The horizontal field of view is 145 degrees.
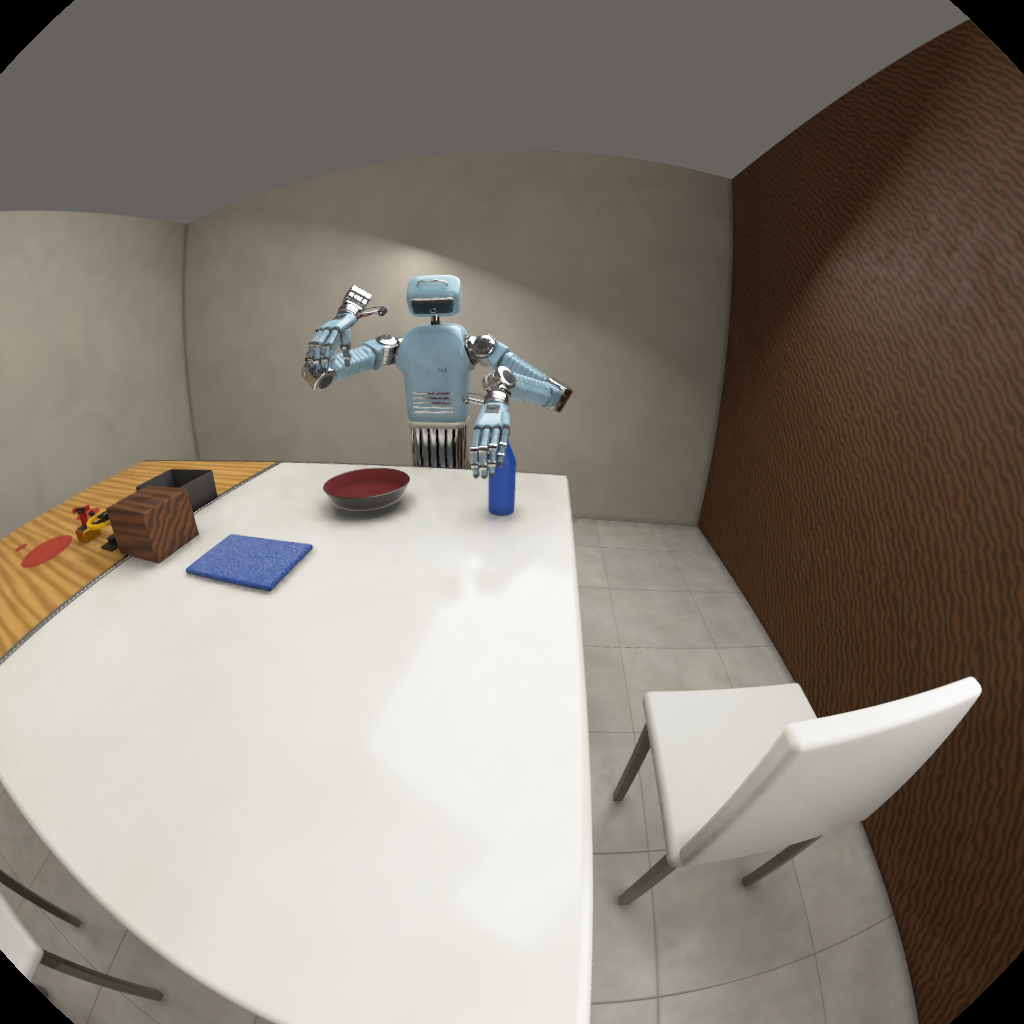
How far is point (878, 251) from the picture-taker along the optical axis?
0.783 m

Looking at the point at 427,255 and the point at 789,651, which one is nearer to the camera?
the point at 789,651

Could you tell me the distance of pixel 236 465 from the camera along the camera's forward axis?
1371mm

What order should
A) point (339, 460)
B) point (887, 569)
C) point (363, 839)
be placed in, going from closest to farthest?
point (363, 839), point (887, 569), point (339, 460)

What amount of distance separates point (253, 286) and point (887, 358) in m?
3.693

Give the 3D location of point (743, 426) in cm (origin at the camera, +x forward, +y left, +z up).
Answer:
(205.0, -133.8, 49.4)

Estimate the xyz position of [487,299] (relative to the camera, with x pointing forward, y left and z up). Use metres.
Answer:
(2.276, 0.152, 1.315)

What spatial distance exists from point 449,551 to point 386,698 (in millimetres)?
403

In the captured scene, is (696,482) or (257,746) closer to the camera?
(257,746)

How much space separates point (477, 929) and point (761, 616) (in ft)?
6.471

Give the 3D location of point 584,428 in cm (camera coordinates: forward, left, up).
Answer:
(255.5, -46.8, 53.9)

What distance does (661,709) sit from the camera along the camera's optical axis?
0.761 metres

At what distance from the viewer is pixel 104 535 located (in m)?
0.779

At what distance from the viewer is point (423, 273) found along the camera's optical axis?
2.230 meters

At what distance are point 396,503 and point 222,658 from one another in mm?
645

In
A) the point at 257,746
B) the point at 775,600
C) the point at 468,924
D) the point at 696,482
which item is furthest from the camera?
the point at 696,482

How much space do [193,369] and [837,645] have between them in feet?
14.878

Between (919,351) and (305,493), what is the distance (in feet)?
6.424

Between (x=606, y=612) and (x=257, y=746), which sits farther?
(x=606, y=612)

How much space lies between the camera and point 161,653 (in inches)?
18.33

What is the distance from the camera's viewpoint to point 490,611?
2.182ft

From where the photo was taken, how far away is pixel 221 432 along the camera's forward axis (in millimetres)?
2790

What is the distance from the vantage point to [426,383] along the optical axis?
1387mm
